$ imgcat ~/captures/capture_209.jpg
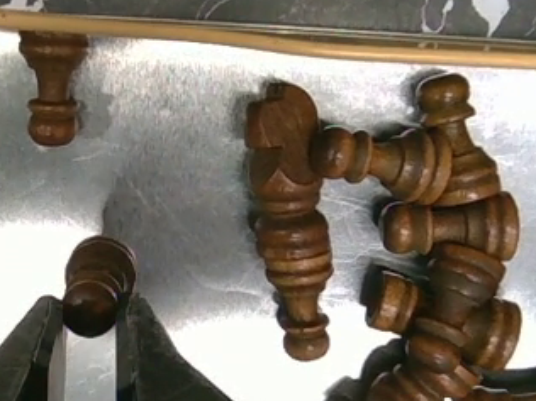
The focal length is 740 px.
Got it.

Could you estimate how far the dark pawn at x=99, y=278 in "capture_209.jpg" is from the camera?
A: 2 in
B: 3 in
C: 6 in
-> C
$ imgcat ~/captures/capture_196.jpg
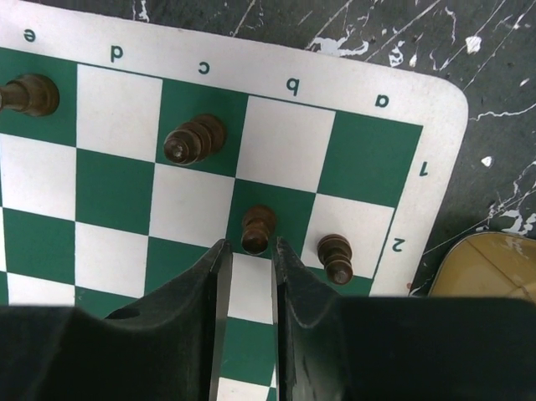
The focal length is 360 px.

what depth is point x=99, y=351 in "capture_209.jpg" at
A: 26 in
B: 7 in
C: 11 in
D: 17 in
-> B
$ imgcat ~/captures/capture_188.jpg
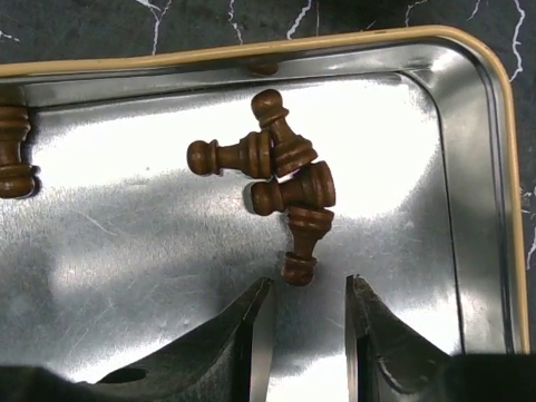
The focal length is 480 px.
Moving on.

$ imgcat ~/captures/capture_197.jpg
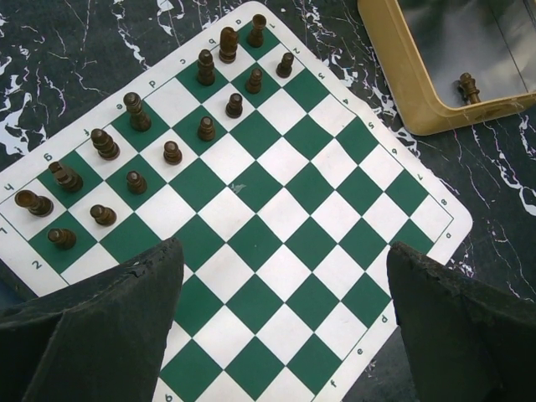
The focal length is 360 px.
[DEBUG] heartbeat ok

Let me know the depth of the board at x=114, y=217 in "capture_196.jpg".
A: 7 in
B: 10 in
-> A
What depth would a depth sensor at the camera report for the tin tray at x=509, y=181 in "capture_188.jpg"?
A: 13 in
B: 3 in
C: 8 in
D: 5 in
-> D
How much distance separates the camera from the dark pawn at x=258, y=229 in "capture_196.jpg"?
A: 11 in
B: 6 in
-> B
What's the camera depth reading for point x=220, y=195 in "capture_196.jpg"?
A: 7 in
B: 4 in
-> A
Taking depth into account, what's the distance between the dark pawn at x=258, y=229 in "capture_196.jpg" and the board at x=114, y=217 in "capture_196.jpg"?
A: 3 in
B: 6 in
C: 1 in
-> A
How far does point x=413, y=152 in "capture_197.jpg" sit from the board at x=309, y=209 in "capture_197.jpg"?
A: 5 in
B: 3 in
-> A
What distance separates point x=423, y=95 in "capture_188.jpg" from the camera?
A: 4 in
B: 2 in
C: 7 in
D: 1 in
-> C
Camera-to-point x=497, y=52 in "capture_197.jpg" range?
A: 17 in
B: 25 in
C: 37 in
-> A
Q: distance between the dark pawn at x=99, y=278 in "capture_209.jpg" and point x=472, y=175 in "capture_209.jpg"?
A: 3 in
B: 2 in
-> A
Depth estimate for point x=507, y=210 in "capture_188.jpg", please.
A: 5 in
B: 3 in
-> A
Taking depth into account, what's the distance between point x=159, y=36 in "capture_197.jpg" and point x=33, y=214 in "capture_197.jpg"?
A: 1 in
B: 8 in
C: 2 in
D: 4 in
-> B
